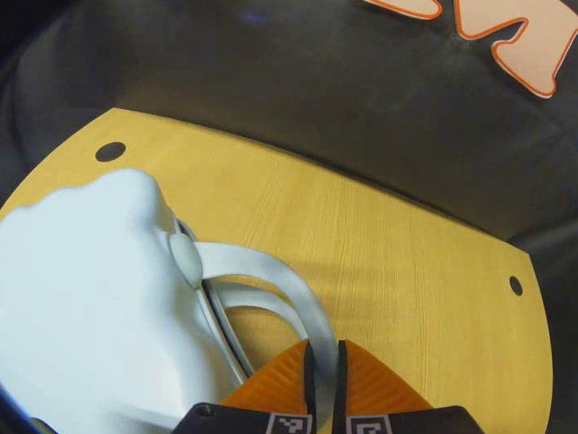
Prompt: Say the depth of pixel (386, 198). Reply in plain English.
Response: The estimated depth of pixel (386, 198) from the camera is 43.3 centimetres.

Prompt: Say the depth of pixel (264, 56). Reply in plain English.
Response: The estimated depth of pixel (264, 56) from the camera is 29.9 centimetres.

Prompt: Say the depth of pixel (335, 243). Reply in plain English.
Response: The estimated depth of pixel (335, 243) from the camera is 34.4 centimetres.

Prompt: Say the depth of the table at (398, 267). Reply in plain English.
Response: The estimated depth of the table at (398, 267) from the camera is 34.2 centimetres.

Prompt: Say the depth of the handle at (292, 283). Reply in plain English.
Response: The estimated depth of the handle at (292, 283) from the camera is 15.0 centimetres.

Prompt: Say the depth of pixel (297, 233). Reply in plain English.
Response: The estimated depth of pixel (297, 233) from the camera is 34.0 centimetres.

